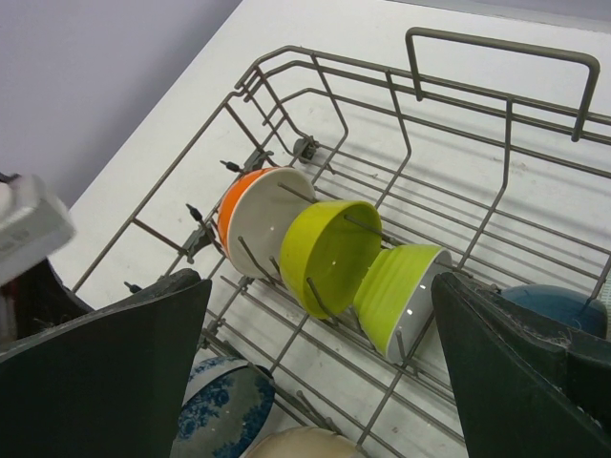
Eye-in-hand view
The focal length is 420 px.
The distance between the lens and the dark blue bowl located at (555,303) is 10.3 in.
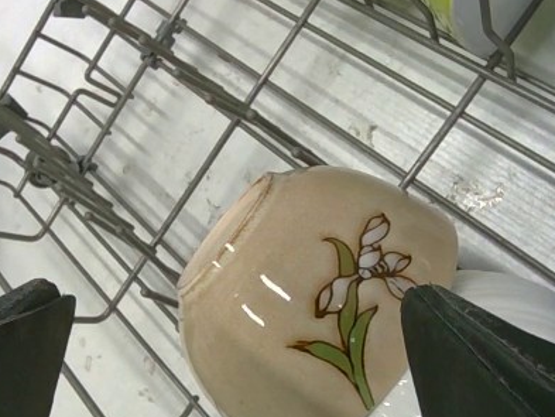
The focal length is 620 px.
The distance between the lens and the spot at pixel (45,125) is 19.6 in.
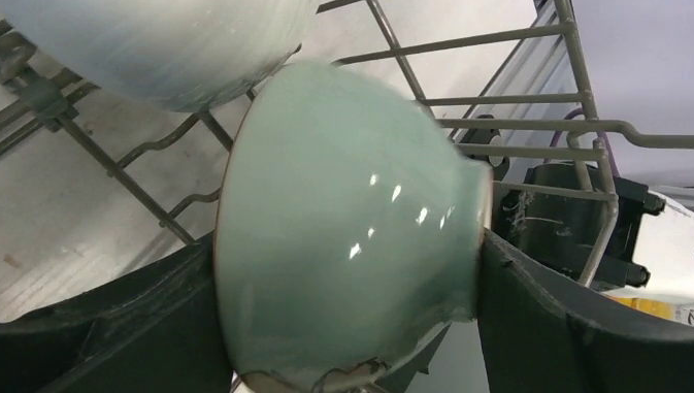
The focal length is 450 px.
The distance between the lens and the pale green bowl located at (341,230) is 4.2 in.
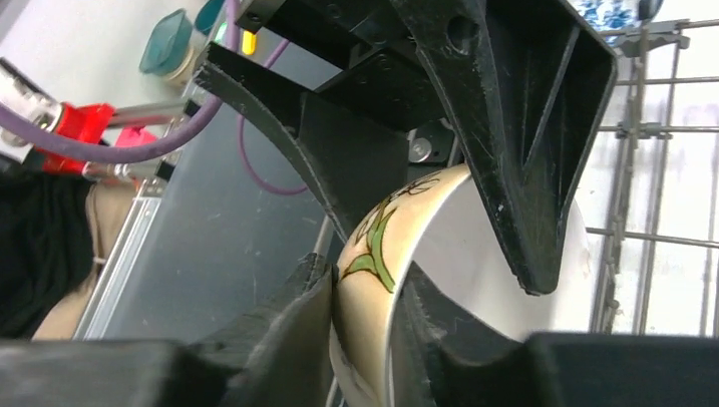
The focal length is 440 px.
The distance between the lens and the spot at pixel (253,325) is 3.4 in.
